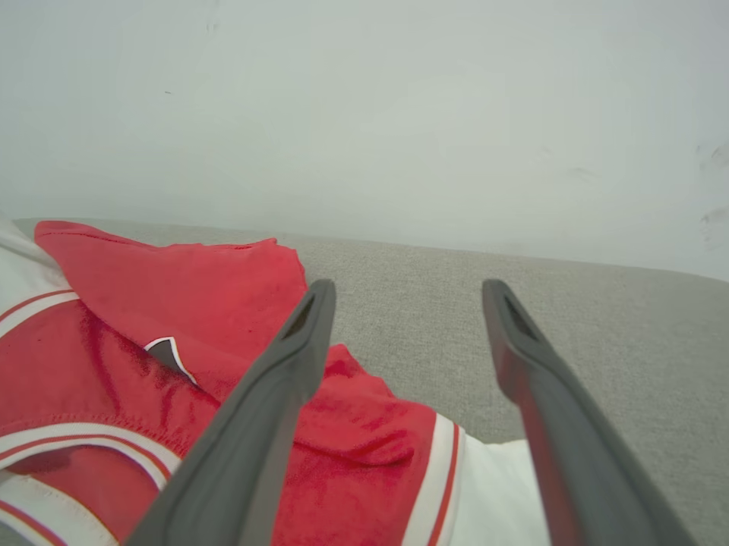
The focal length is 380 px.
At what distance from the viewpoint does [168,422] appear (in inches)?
8.78

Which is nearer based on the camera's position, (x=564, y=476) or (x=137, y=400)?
(x=564, y=476)

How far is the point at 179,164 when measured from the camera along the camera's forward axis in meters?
0.688

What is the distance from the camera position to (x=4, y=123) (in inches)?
30.02

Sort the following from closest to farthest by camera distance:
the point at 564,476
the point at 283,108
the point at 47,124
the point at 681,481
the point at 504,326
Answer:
the point at 564,476
the point at 504,326
the point at 681,481
the point at 283,108
the point at 47,124

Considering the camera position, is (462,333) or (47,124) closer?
(462,333)

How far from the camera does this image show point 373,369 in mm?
266

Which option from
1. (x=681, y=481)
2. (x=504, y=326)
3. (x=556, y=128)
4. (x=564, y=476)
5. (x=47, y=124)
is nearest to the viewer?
(x=564, y=476)

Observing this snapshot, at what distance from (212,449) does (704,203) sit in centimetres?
66.1

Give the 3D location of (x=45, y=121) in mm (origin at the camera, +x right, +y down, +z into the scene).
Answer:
(-599, -285, 732)

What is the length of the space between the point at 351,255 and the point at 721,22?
0.524 m

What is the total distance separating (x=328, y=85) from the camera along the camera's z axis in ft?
1.796

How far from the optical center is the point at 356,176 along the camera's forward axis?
1.976 ft

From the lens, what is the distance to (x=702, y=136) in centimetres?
43.1

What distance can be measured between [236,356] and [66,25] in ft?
2.350

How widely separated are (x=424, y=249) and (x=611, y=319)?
21.6cm

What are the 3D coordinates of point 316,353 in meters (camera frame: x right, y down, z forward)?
(-0.011, 0.019, 0.089)

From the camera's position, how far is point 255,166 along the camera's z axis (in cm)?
64.6

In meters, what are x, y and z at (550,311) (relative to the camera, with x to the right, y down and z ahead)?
(0.167, 0.035, 0.316)

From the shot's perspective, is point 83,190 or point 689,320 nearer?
point 689,320

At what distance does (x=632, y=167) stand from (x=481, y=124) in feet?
0.732

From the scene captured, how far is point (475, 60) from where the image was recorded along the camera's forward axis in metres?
0.475

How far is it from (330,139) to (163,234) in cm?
27.3
